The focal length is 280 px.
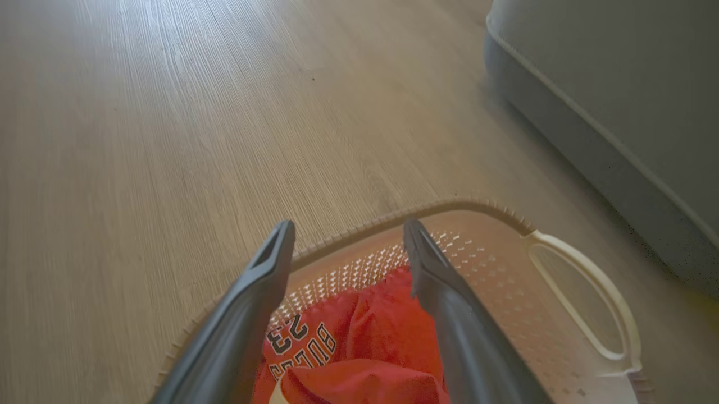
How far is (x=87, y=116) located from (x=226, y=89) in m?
0.220

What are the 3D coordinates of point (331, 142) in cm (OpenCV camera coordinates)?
(-4.1, -8.4, 44.7)

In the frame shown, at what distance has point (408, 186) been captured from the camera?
0.418m

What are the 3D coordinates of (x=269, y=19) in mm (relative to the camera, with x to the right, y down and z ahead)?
(-193, -389, 606)

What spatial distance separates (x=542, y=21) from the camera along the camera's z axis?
0.362 meters

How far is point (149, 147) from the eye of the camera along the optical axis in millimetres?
411

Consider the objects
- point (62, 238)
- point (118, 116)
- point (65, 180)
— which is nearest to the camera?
point (62, 238)

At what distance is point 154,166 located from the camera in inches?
15.59

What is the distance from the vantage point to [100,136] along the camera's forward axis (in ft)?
1.356

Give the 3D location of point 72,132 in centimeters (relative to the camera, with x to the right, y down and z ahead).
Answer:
(-44.4, -9.6, 41.2)

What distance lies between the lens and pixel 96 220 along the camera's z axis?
349 millimetres

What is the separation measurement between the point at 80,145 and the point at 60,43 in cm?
30.3

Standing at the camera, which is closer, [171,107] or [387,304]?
[387,304]

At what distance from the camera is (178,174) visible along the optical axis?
39.3 cm

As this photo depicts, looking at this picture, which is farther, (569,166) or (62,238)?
(569,166)

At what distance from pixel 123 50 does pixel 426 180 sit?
623 millimetres

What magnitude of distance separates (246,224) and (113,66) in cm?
43.1

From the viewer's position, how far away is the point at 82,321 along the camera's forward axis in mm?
291

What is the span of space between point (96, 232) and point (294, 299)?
0.307m

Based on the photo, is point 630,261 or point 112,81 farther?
point 112,81

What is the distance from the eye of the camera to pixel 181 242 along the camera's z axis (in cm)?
34.6

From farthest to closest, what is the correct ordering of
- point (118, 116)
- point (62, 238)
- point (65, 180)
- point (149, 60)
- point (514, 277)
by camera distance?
point (149, 60), point (118, 116), point (65, 180), point (62, 238), point (514, 277)
